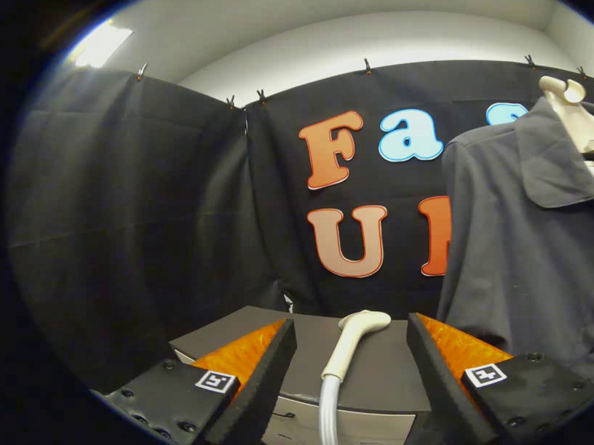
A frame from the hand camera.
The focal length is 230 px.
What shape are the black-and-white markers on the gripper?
Square
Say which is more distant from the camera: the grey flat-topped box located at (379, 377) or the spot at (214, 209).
spot at (214, 209)
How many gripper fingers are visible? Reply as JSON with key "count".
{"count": 2}
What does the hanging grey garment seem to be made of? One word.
Fabric
